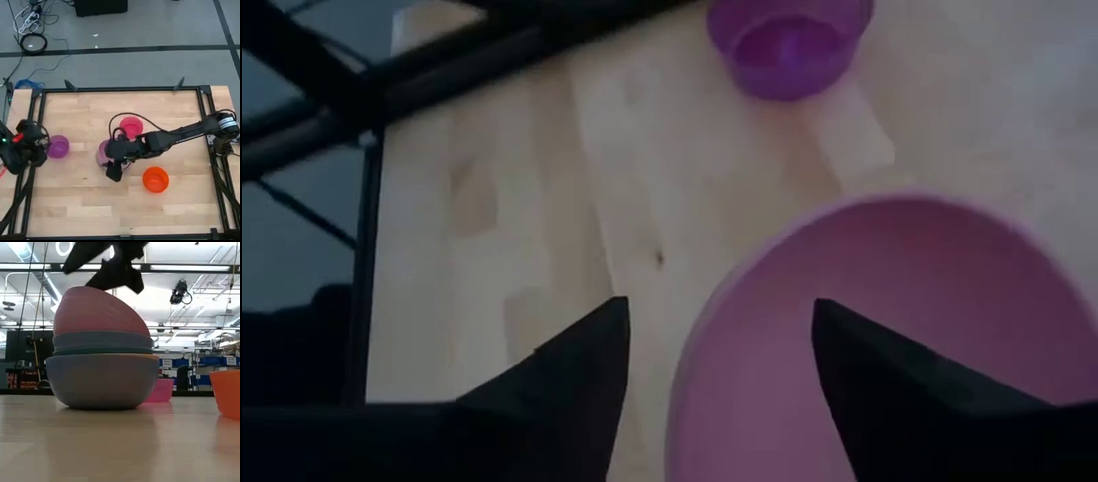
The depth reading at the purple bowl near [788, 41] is 35.7 centimetres.
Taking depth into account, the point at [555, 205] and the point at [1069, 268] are 34.0 centimetres apart.
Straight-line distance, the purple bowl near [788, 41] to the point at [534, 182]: 24.3 centimetres.
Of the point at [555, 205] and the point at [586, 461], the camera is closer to the point at [586, 461].
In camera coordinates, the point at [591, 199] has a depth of 34.4 centimetres.
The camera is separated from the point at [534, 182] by 36.5 centimetres.
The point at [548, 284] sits 32.2 centimetres from the camera.
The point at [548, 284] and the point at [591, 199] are 7.5 centimetres apart.
